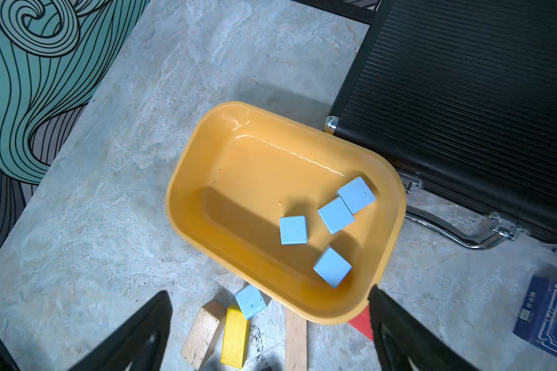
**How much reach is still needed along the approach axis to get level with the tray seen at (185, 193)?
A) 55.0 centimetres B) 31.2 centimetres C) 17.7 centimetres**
C

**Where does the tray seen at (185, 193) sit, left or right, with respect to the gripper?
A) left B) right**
A

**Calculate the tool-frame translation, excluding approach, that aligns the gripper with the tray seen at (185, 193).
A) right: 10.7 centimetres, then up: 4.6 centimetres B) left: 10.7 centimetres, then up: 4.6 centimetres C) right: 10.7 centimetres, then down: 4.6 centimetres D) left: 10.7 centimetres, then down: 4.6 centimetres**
D

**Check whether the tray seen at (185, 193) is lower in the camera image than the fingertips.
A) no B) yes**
A

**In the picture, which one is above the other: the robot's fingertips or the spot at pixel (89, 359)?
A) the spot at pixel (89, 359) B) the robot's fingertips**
B

